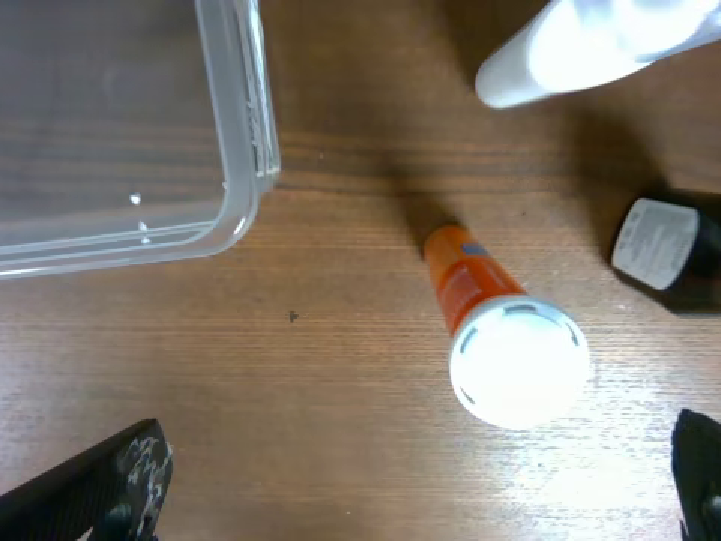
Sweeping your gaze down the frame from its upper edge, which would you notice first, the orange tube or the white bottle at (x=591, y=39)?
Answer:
the white bottle
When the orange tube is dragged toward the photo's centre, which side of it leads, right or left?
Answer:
left
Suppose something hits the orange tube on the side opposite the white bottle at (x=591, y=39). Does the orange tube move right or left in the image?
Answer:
right
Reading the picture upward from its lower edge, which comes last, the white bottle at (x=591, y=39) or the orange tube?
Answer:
the white bottle
